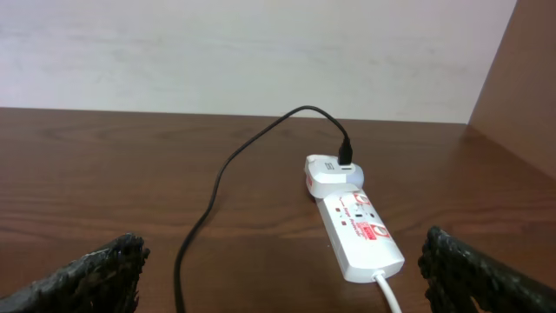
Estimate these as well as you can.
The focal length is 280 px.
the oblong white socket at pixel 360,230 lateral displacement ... Right: 91 mm.
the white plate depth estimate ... Not found.
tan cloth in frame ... False.
